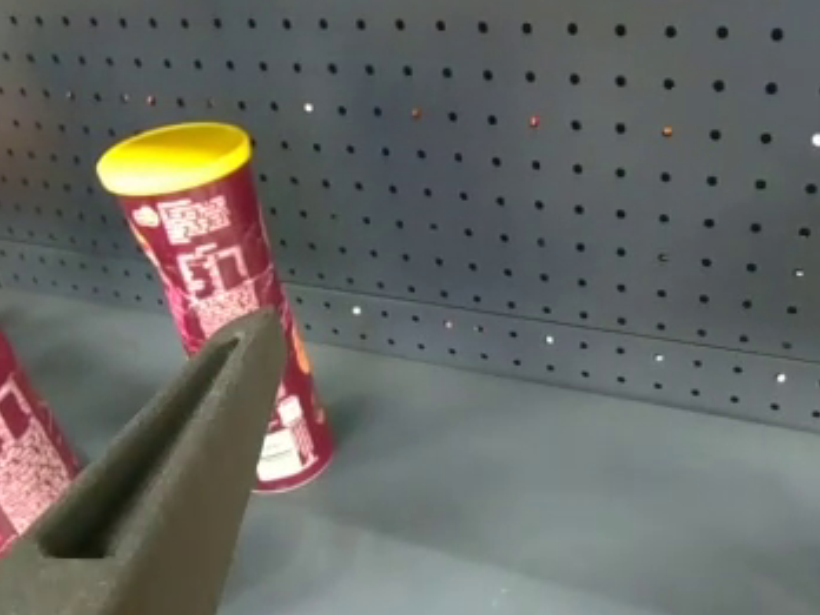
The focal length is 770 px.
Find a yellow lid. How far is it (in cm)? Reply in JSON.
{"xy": [173, 159], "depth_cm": 34.9}
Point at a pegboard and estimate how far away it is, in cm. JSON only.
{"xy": [623, 137], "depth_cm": 40.8}
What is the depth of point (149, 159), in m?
0.351
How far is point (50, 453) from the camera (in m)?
0.324
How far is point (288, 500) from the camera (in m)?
0.456
